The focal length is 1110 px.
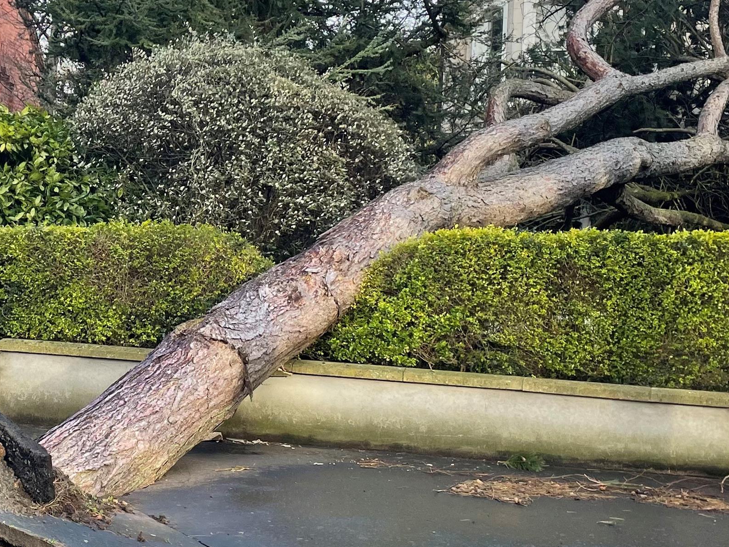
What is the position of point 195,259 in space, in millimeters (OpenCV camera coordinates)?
(-1388, -113, 9060)

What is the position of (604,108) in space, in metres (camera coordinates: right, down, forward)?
(2.65, -1.86, 13.04)

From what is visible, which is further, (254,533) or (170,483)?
(170,483)

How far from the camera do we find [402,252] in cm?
903

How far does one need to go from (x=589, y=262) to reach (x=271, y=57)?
426 cm

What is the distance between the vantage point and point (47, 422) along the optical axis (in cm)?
899

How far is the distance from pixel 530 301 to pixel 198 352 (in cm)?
258

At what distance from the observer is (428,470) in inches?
318

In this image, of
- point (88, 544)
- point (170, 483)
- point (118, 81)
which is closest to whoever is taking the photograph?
point (88, 544)

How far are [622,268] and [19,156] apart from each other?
5.91 metres

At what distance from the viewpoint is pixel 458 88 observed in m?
14.7

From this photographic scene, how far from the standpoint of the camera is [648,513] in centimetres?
715

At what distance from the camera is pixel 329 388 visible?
28.9ft

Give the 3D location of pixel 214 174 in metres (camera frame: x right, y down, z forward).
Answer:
(-1.42, -0.94, 10.47)

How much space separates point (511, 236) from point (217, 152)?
3.18 m

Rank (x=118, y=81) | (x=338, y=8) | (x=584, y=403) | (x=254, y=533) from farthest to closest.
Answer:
(x=338, y=8) → (x=118, y=81) → (x=584, y=403) → (x=254, y=533)

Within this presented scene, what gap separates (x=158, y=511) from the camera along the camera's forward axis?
646cm

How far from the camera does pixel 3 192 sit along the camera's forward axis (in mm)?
10350

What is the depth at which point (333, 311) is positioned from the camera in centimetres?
874

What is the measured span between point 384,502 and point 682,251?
3177 millimetres

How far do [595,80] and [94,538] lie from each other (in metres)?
9.45

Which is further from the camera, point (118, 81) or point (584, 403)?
point (118, 81)

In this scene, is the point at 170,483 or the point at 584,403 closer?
the point at 170,483
